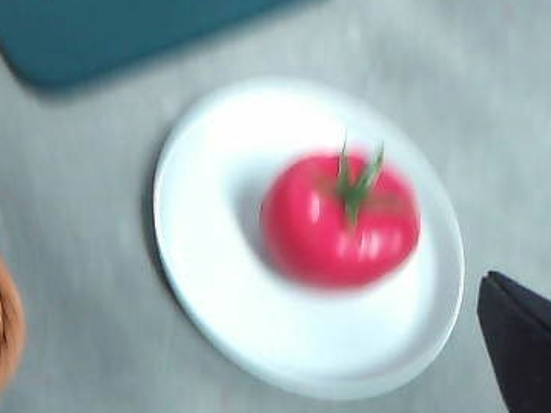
Input: How far to the side of the end effector does the tomato lie (cm)?
Output: 6 to the right
Input: Along the gripper's pointing direction, would the tomato lie beyond a 50 centimetres advance? True or false?
Output: False
